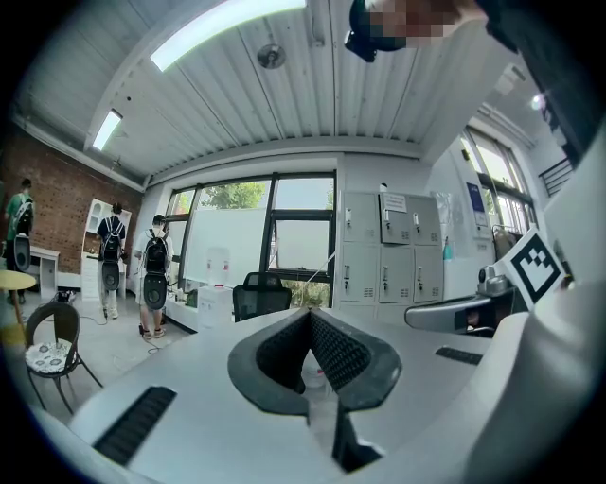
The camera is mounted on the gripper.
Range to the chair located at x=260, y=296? 1.18 metres
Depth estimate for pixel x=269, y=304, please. 1.17 metres
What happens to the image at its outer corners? The corners fade to black, as is typical of a fisheye lens.
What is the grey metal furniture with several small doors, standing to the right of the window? A set of lockers
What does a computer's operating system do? It manages the computer's hardware and lets other programs run on it.
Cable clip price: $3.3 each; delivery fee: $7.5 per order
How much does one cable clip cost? $3.3
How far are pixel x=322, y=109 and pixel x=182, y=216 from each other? 3.07 metres
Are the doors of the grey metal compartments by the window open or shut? Shut
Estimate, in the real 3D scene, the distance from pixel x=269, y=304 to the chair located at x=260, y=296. 0.11 metres
